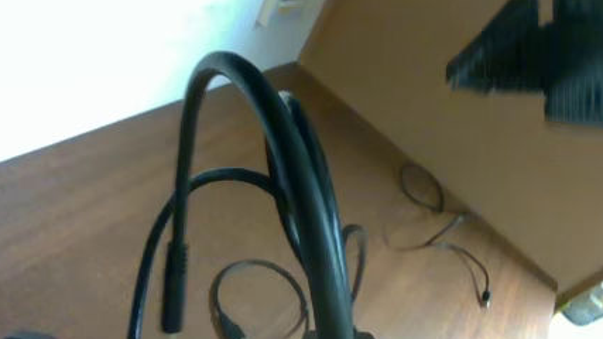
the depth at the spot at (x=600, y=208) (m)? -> 0.856 m.
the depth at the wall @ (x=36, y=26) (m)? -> 0.528 m.
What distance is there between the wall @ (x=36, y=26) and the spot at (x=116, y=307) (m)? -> 0.322 m.
